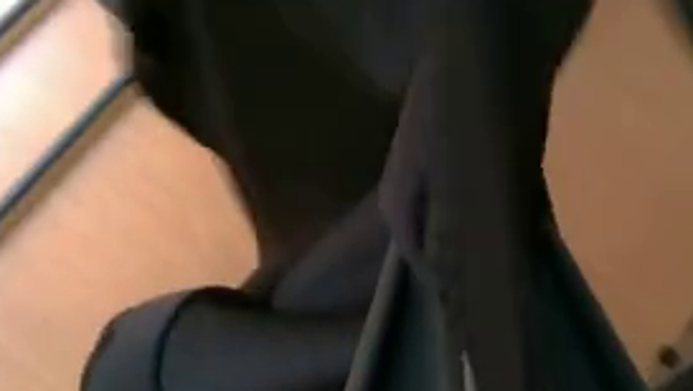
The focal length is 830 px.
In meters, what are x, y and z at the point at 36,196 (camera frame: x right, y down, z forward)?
(-0.425, 0.004, 1.186)

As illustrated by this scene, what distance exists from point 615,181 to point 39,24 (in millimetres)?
932

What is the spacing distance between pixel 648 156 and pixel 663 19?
25.4 centimetres

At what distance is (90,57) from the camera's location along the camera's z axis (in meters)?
1.236

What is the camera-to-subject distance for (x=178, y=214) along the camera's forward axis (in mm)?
1226

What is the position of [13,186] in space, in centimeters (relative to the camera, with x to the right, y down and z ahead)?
(-45.4, -1.0, 118.2)

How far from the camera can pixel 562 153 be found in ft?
4.474

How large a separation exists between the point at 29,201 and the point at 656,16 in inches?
42.37

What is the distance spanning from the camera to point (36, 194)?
46.71 inches

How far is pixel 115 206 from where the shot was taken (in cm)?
120.7

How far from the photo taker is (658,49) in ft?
4.776

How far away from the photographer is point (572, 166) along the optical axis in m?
1.370

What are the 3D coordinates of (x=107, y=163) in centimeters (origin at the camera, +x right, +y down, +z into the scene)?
(-33.5, -4.3, 121.4)

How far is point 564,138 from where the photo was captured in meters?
1.369

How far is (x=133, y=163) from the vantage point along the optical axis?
1.223 m
